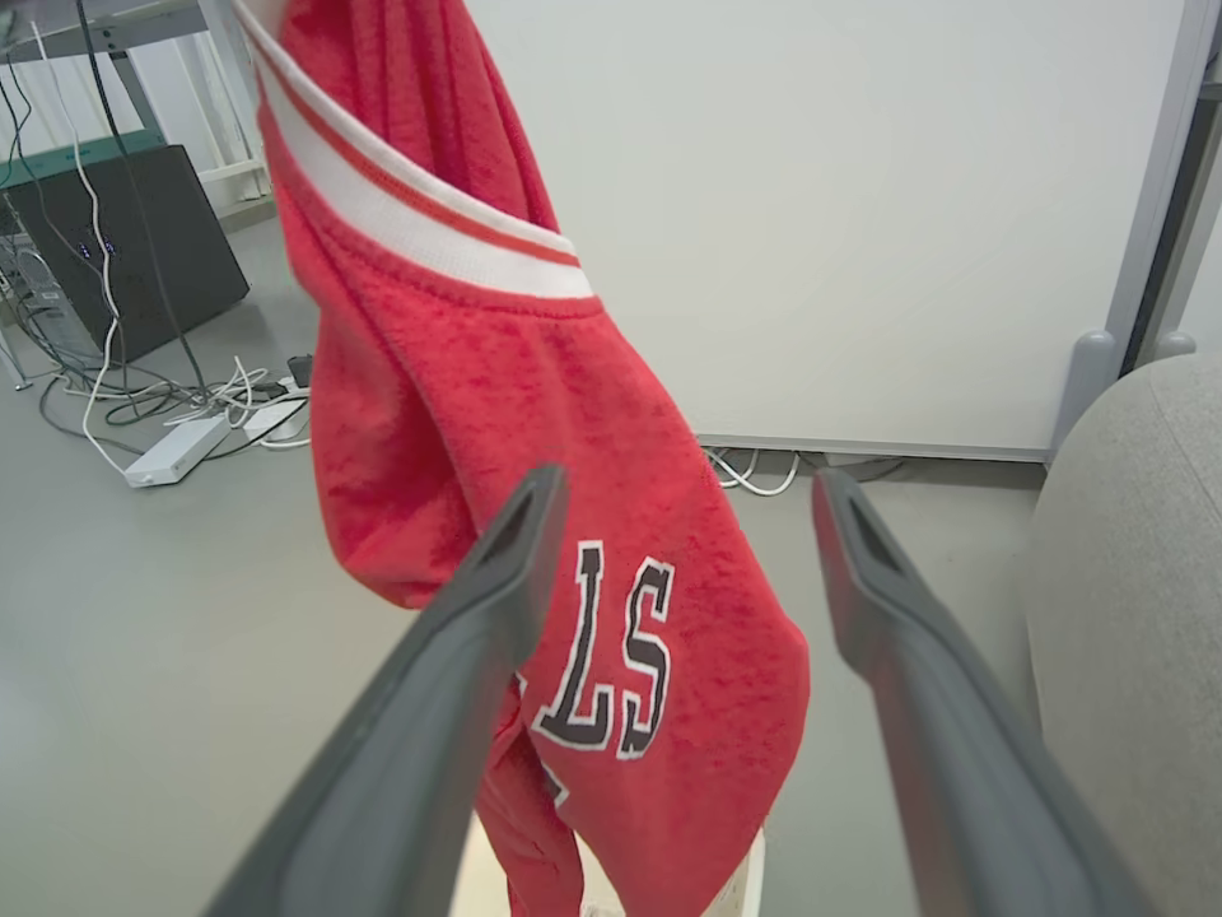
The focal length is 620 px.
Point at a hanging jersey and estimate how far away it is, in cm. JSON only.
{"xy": [495, 383], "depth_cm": 13.2}
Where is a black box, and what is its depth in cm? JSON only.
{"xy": [127, 242], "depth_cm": 151.1}
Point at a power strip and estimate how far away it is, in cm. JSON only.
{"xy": [175, 448], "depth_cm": 111.2}
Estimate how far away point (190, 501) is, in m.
1.016
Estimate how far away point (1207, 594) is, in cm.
28.2
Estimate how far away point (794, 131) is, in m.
0.638
